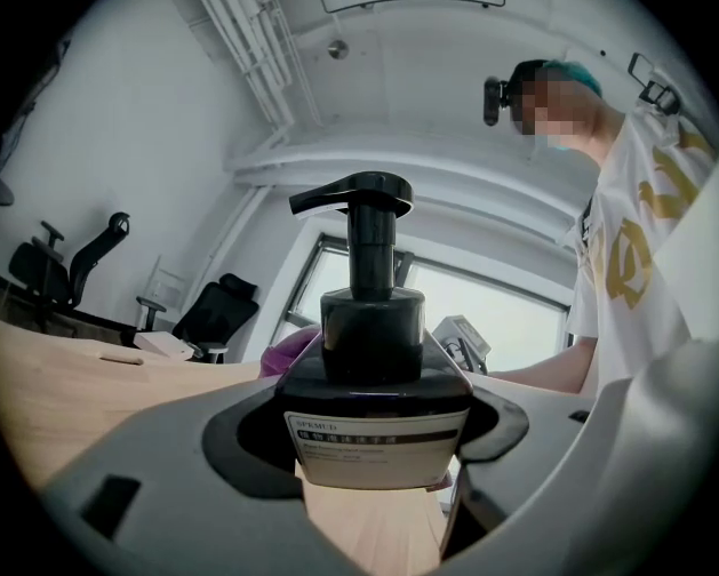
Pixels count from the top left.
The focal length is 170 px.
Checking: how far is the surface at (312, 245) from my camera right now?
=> ~1664 mm.
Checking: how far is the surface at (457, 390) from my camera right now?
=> ~63 mm.
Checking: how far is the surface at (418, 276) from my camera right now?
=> ~1467 mm.
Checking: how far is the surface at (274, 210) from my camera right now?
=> ~1644 mm.
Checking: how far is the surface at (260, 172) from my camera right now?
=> ~1465 mm.
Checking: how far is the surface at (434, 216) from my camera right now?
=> ~1222 mm.
